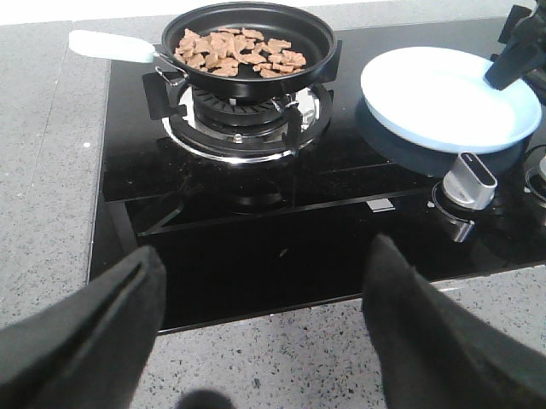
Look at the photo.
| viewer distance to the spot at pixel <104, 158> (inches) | 16.1 |
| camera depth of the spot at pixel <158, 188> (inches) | 15.0 |
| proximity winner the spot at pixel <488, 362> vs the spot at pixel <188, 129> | spot at pixel <488, 362> |
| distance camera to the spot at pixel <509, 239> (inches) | 13.5 |
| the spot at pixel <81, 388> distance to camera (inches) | 2.9 |
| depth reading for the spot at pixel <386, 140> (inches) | 17.0 |
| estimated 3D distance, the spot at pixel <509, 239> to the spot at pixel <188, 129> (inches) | 11.9 |
